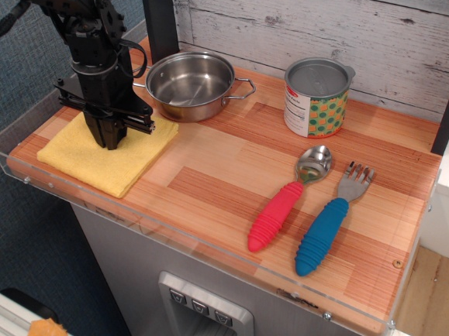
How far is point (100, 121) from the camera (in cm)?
47.6
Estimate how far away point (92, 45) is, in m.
0.397
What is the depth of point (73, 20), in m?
0.401
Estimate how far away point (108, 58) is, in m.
0.420
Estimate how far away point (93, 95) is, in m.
0.442
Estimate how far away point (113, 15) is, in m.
0.399
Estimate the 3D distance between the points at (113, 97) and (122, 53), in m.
0.042
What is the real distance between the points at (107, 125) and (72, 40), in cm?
9.6
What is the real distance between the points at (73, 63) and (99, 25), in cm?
4.5
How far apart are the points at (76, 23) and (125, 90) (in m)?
0.084
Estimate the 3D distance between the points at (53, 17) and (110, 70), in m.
0.063
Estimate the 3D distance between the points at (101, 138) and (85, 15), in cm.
15.3
